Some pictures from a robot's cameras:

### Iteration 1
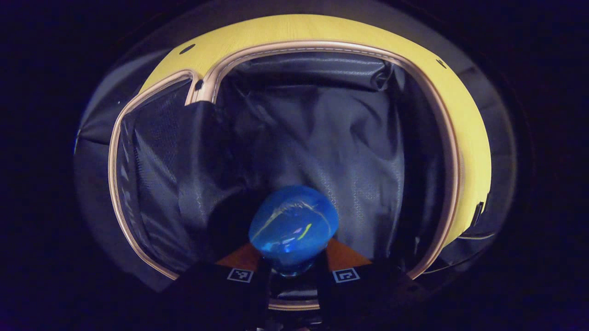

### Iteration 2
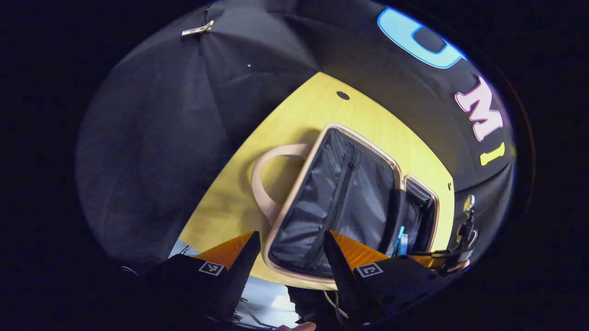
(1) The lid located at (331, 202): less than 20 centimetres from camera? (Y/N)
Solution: N
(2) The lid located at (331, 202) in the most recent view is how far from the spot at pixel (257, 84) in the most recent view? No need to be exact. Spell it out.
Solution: fifty-four centimetres
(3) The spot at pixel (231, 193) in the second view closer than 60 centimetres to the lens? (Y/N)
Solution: Y
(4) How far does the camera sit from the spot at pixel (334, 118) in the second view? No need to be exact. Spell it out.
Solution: forty centimetres
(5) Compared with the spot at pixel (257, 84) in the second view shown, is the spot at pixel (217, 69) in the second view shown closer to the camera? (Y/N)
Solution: Y
